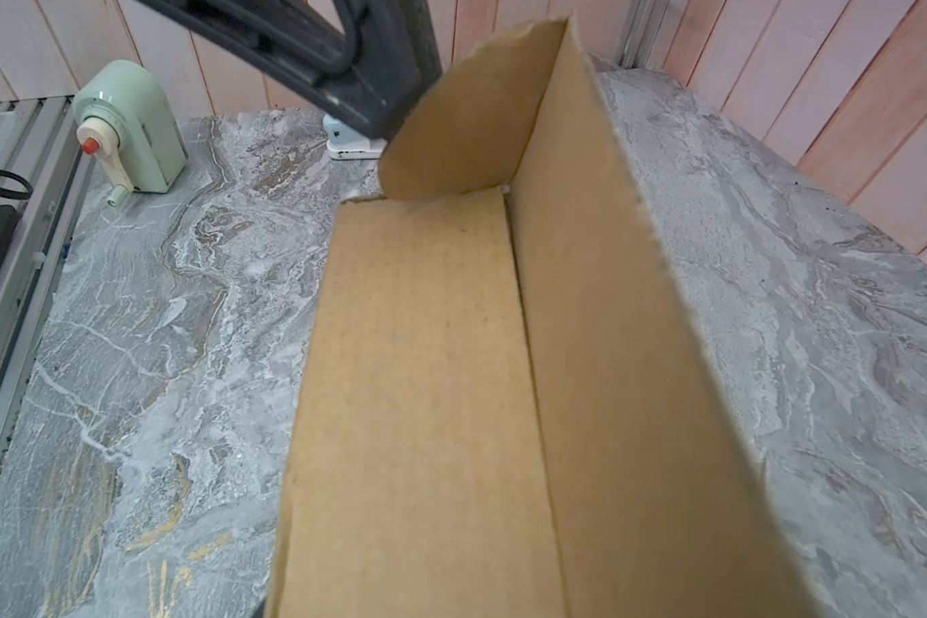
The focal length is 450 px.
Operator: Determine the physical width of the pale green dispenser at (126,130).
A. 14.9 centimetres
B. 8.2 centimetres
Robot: B. 8.2 centimetres
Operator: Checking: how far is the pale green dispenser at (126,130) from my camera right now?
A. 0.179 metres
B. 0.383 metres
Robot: B. 0.383 metres
